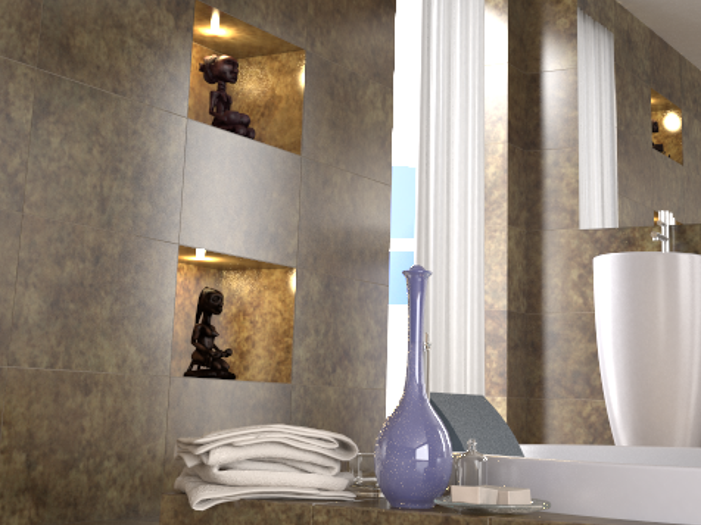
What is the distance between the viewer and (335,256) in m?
4.24

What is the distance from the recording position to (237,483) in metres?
2.33

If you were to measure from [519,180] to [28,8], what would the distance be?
9.63 ft

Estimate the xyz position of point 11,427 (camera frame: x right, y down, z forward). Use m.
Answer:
(-0.78, 0.37, 3.01)

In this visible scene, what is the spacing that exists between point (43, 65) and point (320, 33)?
4.29 ft

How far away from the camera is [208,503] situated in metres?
2.32

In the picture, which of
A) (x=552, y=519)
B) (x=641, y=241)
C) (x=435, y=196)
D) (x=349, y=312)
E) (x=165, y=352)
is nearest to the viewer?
(x=552, y=519)

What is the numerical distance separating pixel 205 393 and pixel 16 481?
717 mm

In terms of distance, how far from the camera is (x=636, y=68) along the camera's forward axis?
17.7ft

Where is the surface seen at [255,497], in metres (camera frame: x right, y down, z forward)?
(-0.17, 0.41, 2.35)

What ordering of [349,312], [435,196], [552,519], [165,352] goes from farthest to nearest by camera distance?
1. [435,196]
2. [349,312]
3. [165,352]
4. [552,519]

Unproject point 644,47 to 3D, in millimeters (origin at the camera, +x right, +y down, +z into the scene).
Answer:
(1266, -923, 5390)

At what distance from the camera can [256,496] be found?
2334 millimetres

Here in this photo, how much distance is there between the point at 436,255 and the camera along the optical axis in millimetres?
4735

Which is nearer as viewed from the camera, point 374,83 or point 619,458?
point 619,458

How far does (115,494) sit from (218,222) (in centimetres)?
82

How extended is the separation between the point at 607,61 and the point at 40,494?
131 inches

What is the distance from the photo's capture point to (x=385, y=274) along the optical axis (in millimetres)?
4518

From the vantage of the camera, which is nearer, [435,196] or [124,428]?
[124,428]

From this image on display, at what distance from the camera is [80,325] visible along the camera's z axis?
321 cm

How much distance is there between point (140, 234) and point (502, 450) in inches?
43.0

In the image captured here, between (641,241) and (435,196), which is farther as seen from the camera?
(641,241)

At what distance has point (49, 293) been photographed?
123 inches
